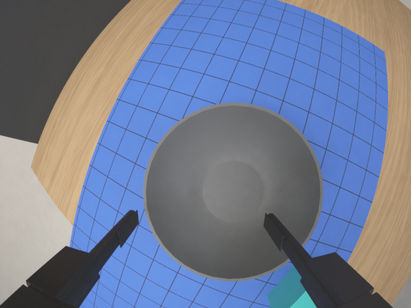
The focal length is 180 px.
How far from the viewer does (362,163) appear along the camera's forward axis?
165mm

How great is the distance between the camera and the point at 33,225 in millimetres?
1214

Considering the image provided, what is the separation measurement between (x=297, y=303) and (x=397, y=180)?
0.686 feet

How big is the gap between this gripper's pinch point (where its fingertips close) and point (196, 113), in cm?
8.8

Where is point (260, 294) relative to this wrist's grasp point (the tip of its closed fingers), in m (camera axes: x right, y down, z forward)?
(0.067, 0.116, 0.037)

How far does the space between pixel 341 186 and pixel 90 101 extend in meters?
0.363

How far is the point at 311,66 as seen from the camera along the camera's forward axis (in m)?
0.191

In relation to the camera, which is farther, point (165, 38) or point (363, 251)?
point (165, 38)

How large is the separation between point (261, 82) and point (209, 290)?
0.256m

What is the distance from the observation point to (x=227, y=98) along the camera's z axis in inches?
7.96

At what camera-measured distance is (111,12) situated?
37.1 centimetres

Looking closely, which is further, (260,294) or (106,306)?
(106,306)

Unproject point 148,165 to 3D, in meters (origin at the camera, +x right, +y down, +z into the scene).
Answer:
(-0.050, 0.010, 0.155)

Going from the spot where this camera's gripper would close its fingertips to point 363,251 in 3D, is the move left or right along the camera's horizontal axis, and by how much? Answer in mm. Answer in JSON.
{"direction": "right", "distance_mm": 206}

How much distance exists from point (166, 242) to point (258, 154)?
123 mm

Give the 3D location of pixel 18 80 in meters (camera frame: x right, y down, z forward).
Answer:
(-0.438, -0.171, 0.241)

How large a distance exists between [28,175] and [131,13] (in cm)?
209.0

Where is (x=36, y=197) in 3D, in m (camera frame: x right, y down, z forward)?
(-1.679, 0.433, 1.235)

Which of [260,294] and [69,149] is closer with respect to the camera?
[260,294]

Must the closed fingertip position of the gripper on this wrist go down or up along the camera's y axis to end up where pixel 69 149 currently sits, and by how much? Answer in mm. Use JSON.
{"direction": "up", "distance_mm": 56}

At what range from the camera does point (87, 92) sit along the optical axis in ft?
0.800

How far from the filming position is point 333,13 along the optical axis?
195 millimetres

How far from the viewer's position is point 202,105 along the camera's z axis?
206 millimetres

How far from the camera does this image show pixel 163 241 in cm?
14.7

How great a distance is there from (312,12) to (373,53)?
0.122m
